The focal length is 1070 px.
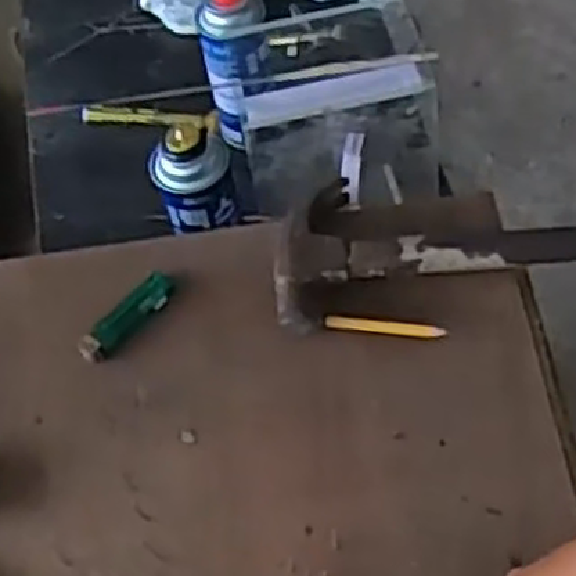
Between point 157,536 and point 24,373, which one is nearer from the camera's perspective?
point 157,536

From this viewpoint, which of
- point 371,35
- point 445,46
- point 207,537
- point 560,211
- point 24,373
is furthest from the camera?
point 445,46

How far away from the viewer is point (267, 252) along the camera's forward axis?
789 mm

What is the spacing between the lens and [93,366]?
757mm

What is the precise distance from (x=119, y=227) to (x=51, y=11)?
338 mm

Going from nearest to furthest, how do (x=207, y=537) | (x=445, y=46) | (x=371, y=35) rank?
(x=207, y=537) < (x=371, y=35) < (x=445, y=46)

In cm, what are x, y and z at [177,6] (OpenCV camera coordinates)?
(-12.4, -31.8, 119.2)

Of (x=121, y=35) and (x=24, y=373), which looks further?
(x=121, y=35)

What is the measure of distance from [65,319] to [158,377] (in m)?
0.09

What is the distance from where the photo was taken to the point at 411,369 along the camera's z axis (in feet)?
2.39

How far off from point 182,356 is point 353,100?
24.5 cm

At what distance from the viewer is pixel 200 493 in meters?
0.71

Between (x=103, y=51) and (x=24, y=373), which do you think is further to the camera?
(x=103, y=51)

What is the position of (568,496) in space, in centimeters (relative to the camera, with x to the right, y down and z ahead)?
(17.7, 13.0, 68.3)

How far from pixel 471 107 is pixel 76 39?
33.12 inches

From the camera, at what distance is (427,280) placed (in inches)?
29.88

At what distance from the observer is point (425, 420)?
711 millimetres

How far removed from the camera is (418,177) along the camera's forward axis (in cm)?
91.8

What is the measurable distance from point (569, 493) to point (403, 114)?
1.077 ft

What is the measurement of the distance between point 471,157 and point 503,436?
3.663 feet

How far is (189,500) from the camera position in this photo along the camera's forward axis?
2.315 feet

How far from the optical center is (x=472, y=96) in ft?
6.07

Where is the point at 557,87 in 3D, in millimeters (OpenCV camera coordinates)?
(475, -353, 1860)
